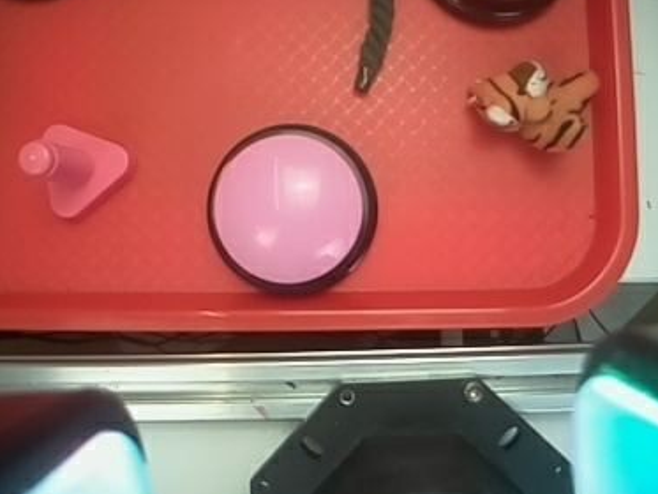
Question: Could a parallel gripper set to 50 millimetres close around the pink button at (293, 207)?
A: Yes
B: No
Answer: B

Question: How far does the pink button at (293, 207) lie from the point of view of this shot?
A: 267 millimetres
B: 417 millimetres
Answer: A

